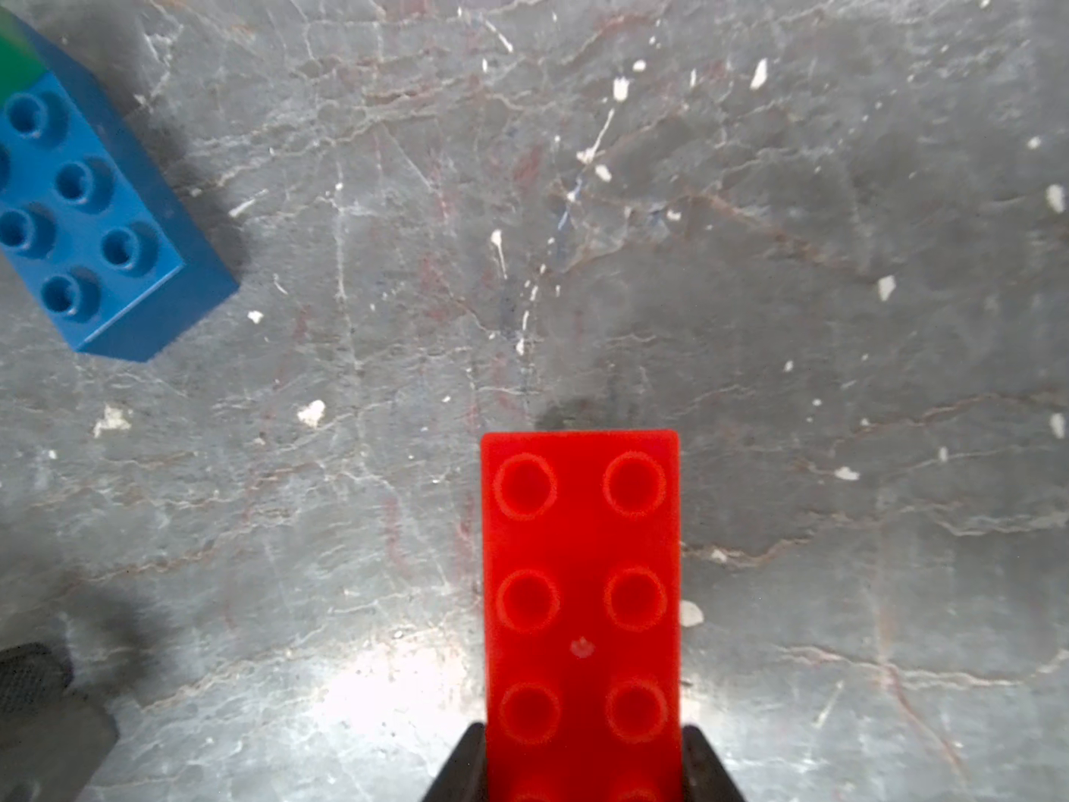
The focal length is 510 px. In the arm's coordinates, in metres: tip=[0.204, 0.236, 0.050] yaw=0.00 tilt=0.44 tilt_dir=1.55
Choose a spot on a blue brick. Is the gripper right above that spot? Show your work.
Blue brick: pixel (53, 172)
Where the gripper would land: (595, 746)
Offset right in the picture ≈ -0.118 m
Offset up in the picture ≈ 0.107 m
Picture right, in the arm's axes = (cos(yaw), sin(yaw)) = (cos(0.00), sin(0.00)) = (1.000, 0.000)
Picture up, in the arm's axes = (-sin(yaw), cos(yaw)) = (0.000, 1.000)
Move = offset right × picture right + offset up × picture up = -0.118 × (1.000, 0.000) + 0.107 × (0.000, 1.000) = (-0.118, 0.107) m
New position = tip + move = (0.204, 0.236) + (-0.118, 0.107) = (0.086, 0.343) m
Distance to move = √((-0.118)² + 0.107²) = 0.159 m
Lined up (within 0.02 m)? 0.159 ≥ 0.02, so no
